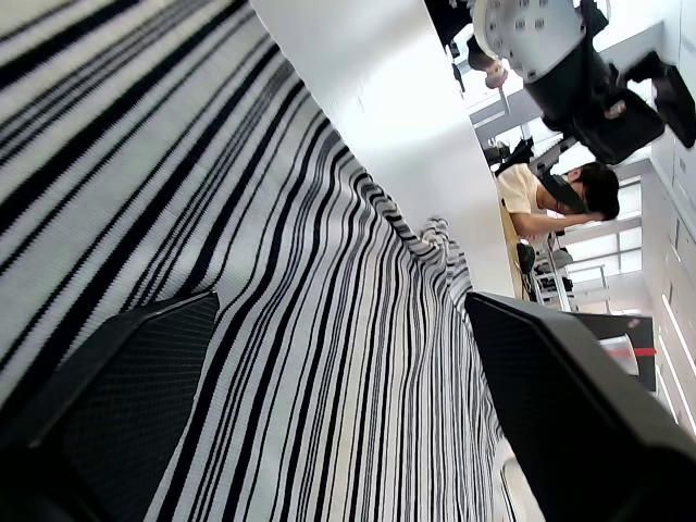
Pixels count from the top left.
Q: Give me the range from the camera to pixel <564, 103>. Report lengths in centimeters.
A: Approximately 27.1 centimeters.
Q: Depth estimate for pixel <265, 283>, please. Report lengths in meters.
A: 0.125 meters.
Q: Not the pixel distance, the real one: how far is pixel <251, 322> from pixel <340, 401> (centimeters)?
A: Roughly 5.9 centimeters.
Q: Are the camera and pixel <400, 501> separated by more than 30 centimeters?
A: No
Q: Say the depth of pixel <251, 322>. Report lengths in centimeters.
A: 11.8 centimeters or so.
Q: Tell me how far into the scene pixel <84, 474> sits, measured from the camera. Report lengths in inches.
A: It's about 2.1 inches away.
